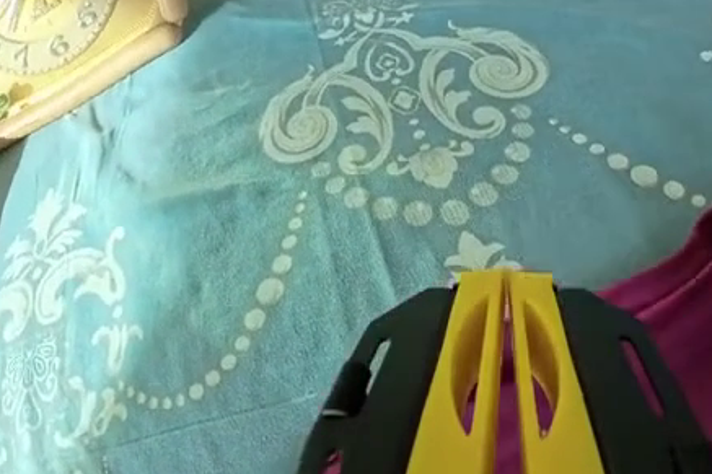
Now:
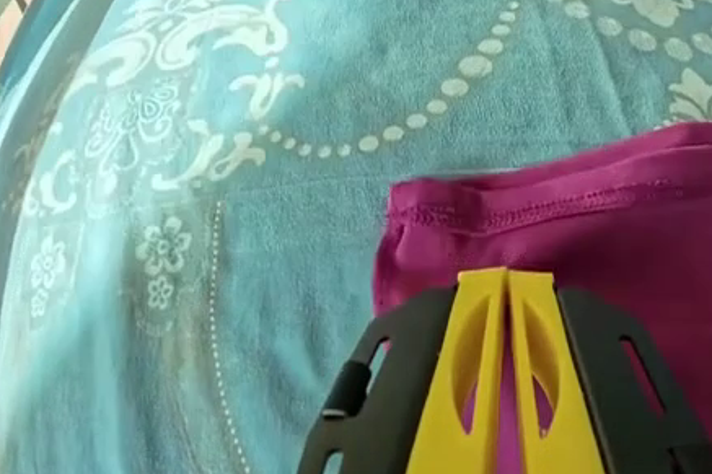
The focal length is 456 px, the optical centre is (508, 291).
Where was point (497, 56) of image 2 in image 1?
[287, 274]
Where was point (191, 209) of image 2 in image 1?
[87, 463]
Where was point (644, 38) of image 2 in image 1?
[420, 210]
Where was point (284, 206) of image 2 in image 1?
[149, 457]
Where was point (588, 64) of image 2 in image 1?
[366, 261]
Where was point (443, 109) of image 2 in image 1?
[248, 345]
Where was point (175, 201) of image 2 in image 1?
[74, 457]
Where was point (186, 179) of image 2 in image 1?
[78, 437]
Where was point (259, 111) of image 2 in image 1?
[115, 366]
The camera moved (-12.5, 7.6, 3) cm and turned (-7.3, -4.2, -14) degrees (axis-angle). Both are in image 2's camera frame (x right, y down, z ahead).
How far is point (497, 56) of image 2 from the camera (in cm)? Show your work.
Match in image 1: (287, 274)
Lens distortion: too large to triangulate
Depth by eye ≈ 30.3 cm
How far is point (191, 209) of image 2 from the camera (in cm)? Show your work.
Match in image 1: (87, 463)
Lens distortion: too large to triangulate
Depth by eye ≈ 26.4 cm
